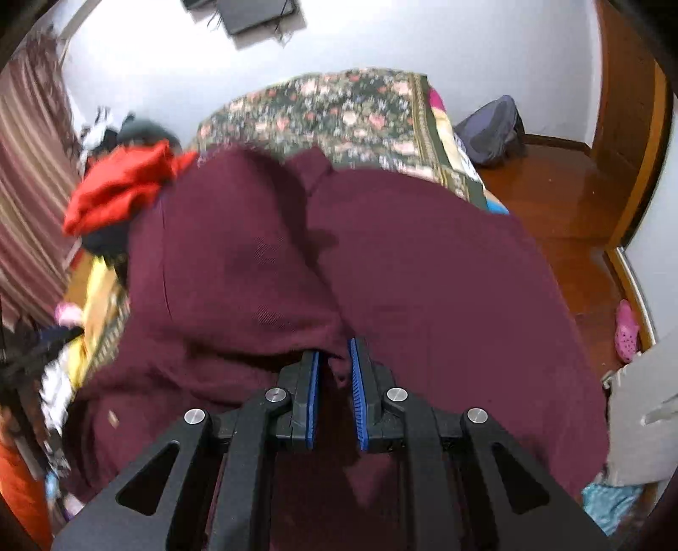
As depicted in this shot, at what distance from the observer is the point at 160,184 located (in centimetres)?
35.3

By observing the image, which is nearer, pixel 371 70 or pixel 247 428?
pixel 247 428

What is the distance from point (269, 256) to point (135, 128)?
1.781 metres

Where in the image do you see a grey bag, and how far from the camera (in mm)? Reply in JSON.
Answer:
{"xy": [492, 127], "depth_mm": 945}

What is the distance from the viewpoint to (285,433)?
6.4 cm

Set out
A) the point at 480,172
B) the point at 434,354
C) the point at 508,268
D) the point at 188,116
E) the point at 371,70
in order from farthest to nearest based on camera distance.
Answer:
the point at 188,116 > the point at 480,172 > the point at 371,70 > the point at 508,268 > the point at 434,354

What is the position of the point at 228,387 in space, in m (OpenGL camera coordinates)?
(-0.051, -0.053, -0.117)

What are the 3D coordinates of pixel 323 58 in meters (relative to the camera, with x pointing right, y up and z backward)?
(-0.038, 1.182, -1.012)

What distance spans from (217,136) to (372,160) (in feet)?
1.879

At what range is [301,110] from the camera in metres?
0.594

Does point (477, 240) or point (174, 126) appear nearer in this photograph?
point (477, 240)

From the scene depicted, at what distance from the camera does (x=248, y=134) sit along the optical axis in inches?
24.48

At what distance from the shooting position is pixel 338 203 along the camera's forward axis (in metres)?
0.241

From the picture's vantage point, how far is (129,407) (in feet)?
0.398

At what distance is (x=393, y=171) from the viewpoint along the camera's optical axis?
266 millimetres

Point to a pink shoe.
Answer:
(627, 331)

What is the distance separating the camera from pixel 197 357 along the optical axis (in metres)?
0.126

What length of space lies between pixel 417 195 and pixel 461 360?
16.7cm

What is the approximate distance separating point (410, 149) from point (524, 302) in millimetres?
428
